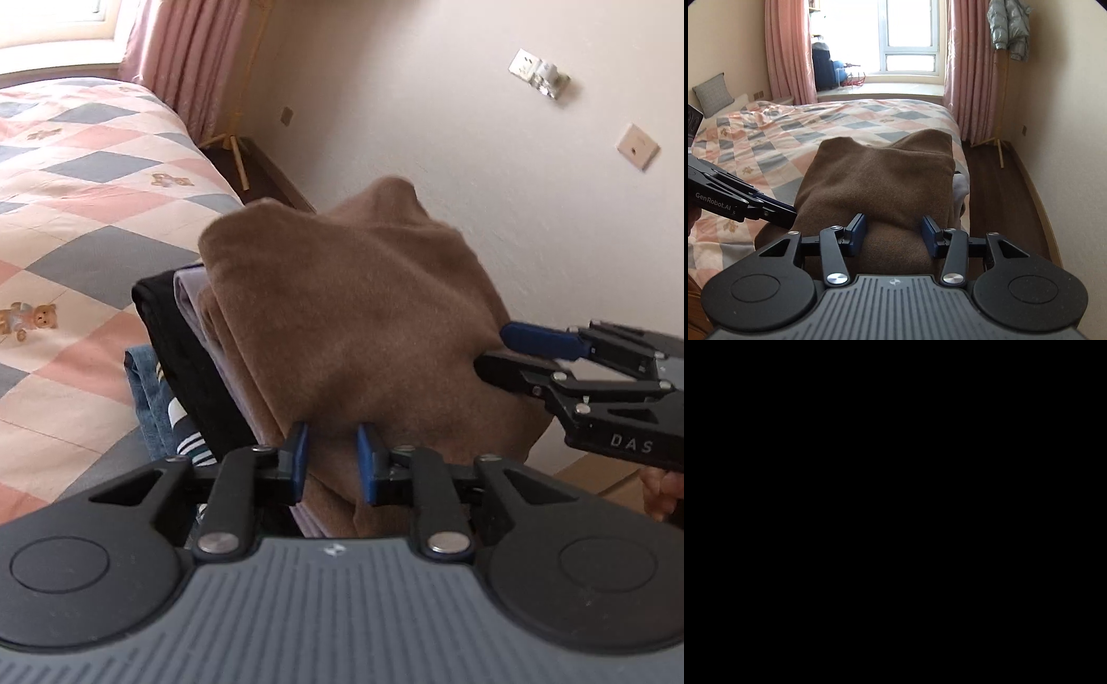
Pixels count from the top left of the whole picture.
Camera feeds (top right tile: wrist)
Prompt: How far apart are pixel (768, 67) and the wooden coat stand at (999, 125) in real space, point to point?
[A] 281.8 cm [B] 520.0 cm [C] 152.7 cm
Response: [A]

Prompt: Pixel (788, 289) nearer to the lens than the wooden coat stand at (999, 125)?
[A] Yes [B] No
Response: [A]

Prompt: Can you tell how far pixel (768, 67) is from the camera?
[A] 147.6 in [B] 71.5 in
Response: [B]

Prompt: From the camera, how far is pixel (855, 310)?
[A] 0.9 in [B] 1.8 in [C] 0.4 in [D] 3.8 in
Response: [B]

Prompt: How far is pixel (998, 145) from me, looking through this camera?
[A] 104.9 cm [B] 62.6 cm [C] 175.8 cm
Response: [C]

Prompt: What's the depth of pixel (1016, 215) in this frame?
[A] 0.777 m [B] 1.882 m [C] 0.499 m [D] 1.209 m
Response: [D]

